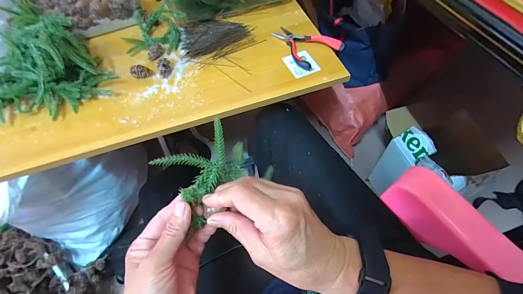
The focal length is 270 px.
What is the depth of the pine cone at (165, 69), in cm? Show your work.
Edge pixels: (164, 57), (164, 78)
Actual size across the line of sight ≈ 3.7 cm
Size in the image = 78 − 57 = 21 px
Distance = focal length × actual size / size in the image = 270 × 3.7 / 21 = 47.6 cm
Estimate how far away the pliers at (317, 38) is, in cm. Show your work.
Edge pixels: (270, 33), (344, 48)
Actual size across the line of sight ≈ 14.0 cm
Size in the image = √((344 − 270)² + (48 − 33)²) = 76 px
Distance = focal length × actual size / size in the image = 270 × 14.0 / 76 = 49.7 cm
